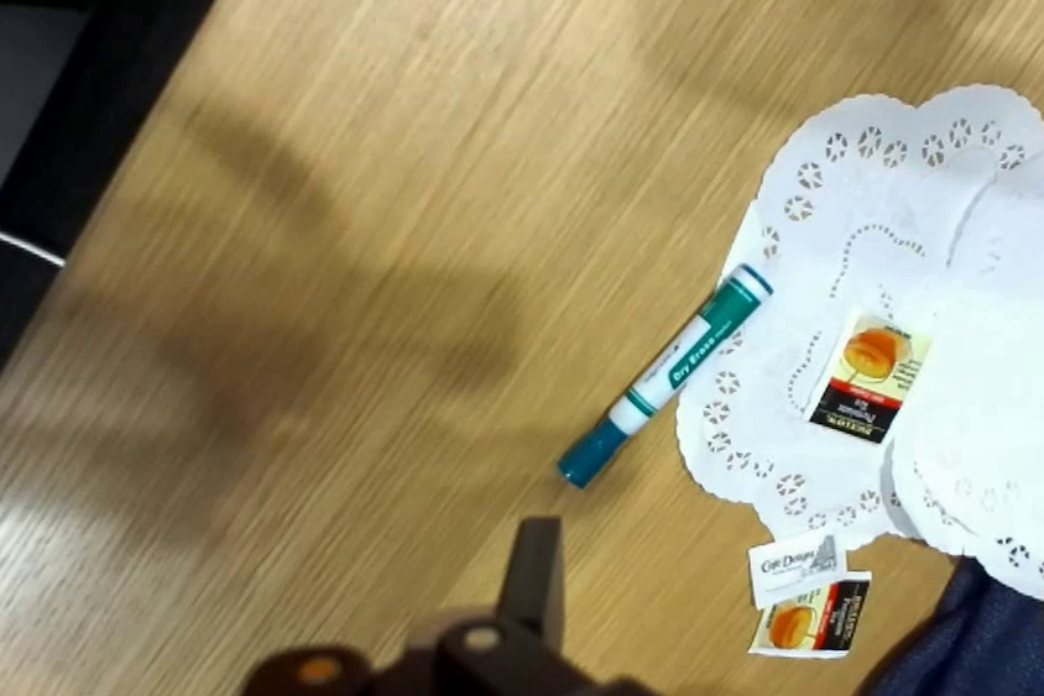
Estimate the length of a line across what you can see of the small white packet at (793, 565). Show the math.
Real size ~ 5.5 cm
Opposite edges: (750, 580), (844, 549)
Apparent size = sqrt((844 - 750)**2 + (580 - 549)**2) = 99 px
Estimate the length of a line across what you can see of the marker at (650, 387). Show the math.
Real size ~ 12.7 cm
Opposite edges: (565, 476), (759, 275)
Apparent size = sqrt((759 - 565)**2 + (476 - 275)**2) = 279 px
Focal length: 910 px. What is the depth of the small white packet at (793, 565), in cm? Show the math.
Depth = focal length * real size / apparent size = 910 * 5.5 / 99 = 50.6 cm
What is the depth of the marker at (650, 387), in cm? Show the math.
Depth = focal length * real size / apparent size = 910 * 12.7 / 279 = 41.4 cm
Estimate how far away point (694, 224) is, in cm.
40.7
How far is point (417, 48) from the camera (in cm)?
35.2
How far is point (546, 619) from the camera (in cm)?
12.8
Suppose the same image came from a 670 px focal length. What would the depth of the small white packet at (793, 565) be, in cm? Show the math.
Depth = focal length * real size / apparent size = 670 * 5.5 / 99 = 37.2 cm
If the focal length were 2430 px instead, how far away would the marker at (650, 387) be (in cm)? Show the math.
Depth = focal length * real size / apparent size = 2430 * 12.7 / 279 = 110.6 cm
